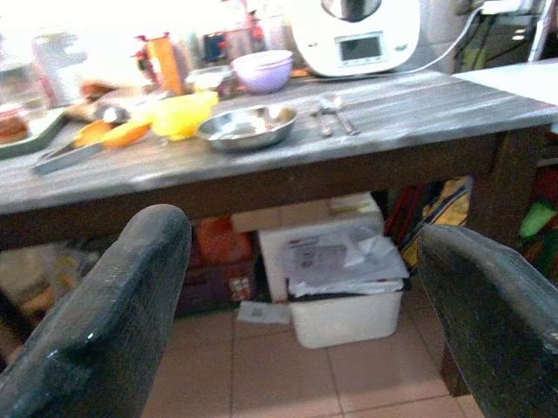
closer to camera (the point at 74,264 vs the grey wooden counter at 261,157) = grey wooden counter at 261,157
the point at 182,270 range from camera (inches) = 4
camera-to-point at 296,30 distance (inches) = 34
Euclidean distance the point at 527,306 to the grey wooden counter at 261,157 (inches) = 18
estimated depth of the point at 55,31 (inches) = 38
more distant of the point at 527,306 / the point at 187,26 = point at 187,26
the point at 352,133 distance from lens (inches) = 20
direct distance the point at 296,30–the point at 74,264 (inches) = 34
